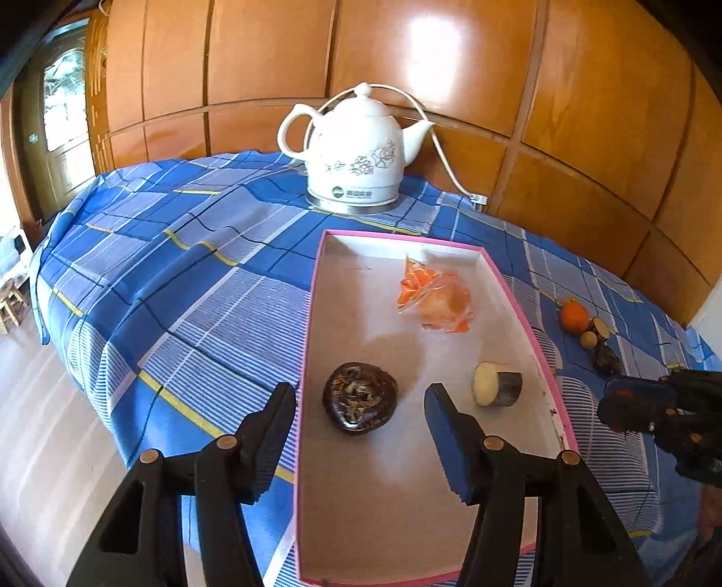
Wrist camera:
From the look of it, the point at (340, 395) is 16.1 cm from the camera.
Between the point at (528, 507) and the point at (492, 354), the distance is 13.5 cm.
The depth at the point at (209, 453) is 6.6 cm.
The camera sees the point at (215, 112) at a depth of 52.0 cm.
Measured from the camera, the point at (501, 165) is 42.4 cm away.
From the point at (501, 165) to the point at (340, 395) it is 51.2 cm.
The distance separating the point at (209, 453) and the point at (498, 380) is roughly 17.2 cm.
